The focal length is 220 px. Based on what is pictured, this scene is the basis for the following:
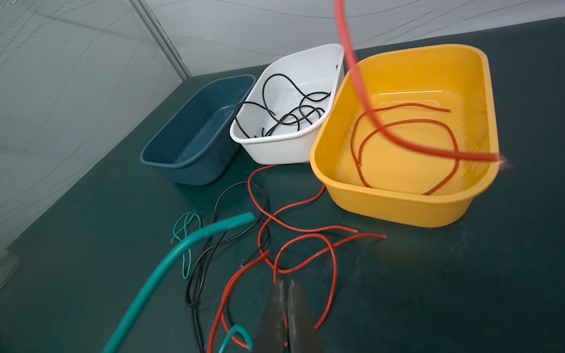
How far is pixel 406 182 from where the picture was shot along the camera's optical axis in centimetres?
26.2

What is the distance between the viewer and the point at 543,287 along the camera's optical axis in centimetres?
17.1

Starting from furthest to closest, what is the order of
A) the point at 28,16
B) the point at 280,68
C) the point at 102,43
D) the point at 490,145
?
the point at 102,43 → the point at 28,16 → the point at 280,68 → the point at 490,145

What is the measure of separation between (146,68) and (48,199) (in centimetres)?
44.1

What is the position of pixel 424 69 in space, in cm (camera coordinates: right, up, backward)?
(20.7, 14.7, -31.9)

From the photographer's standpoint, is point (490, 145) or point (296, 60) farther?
point (296, 60)

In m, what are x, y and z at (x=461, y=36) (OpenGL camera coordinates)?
(0.336, 0.248, -0.406)

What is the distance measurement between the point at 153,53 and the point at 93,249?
2.059 ft

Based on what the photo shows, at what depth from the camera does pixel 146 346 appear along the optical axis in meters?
0.25

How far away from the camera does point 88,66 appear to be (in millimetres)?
604

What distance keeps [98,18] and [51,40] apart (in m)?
0.13

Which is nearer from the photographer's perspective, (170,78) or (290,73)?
(290,73)

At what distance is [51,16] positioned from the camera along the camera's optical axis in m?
0.54

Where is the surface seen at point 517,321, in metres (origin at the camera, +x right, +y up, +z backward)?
(0.172, -0.099, -0.165)

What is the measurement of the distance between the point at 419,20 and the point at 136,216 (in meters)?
0.66

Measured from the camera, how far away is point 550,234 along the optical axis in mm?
188

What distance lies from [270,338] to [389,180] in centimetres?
24.8

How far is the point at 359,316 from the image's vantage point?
0.20 metres

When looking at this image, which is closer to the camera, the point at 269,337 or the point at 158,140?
the point at 269,337

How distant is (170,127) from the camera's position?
452 millimetres

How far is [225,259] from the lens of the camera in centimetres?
28.6

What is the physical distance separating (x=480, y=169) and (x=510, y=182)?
63 mm

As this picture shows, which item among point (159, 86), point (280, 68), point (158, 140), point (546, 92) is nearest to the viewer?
point (546, 92)
